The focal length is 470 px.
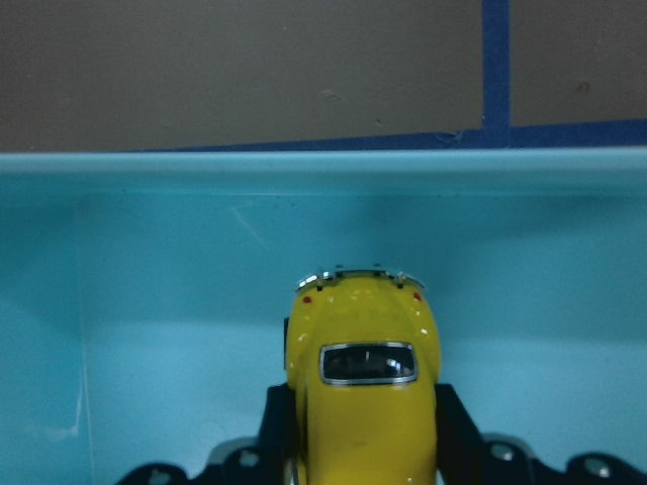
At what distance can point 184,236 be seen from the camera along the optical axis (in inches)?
8.31

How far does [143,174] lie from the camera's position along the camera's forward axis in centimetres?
11.9

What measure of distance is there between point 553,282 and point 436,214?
0.178 feet

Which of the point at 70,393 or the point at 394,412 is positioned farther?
the point at 70,393

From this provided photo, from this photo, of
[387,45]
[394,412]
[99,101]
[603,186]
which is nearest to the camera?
[394,412]

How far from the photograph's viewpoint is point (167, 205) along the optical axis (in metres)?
0.211

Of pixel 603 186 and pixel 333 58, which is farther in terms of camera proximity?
pixel 333 58

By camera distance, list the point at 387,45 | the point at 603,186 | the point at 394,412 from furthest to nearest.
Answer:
1. the point at 387,45
2. the point at 603,186
3. the point at 394,412

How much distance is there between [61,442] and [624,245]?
0.257m

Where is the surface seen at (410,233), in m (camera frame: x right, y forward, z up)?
(0.036, 0.196, 0.004)

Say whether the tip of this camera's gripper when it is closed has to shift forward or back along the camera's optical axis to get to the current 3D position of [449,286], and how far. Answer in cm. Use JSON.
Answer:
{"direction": "forward", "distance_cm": 3.6}

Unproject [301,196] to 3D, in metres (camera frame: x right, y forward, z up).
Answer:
(-0.010, 0.201, 0.020)

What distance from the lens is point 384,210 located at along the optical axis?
0.644ft

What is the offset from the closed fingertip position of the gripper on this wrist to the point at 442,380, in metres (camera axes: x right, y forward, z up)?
(0.038, 0.042, -0.002)

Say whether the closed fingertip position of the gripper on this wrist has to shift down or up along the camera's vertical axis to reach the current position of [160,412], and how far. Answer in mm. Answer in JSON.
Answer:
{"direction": "down", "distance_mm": 24}

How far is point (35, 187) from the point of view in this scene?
16.2 cm

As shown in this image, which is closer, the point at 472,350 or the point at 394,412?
the point at 394,412

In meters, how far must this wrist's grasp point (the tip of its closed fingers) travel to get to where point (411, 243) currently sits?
0.072

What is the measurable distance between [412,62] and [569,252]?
0.099m

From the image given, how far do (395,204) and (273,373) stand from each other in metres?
0.093

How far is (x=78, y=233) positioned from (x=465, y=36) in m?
0.190

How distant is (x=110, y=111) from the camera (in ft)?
0.691

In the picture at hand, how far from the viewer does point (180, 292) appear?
0.215m

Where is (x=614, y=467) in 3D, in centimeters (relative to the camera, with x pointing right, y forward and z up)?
(6.3, 10.3, -4.9)

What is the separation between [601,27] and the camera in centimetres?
17.6

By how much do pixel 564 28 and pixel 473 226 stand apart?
0.270ft

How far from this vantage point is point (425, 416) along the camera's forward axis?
13.1 cm
